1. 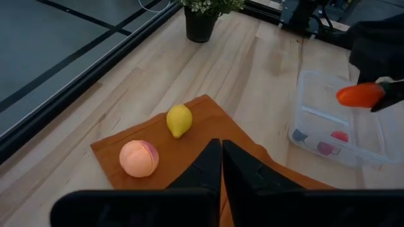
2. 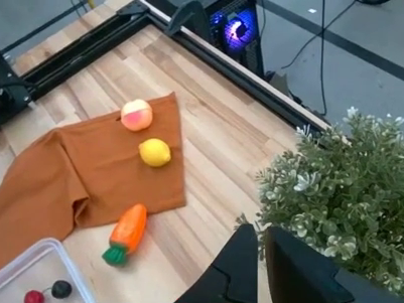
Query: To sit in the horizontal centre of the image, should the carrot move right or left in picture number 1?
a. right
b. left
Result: b
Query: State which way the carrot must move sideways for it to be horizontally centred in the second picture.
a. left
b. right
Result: b
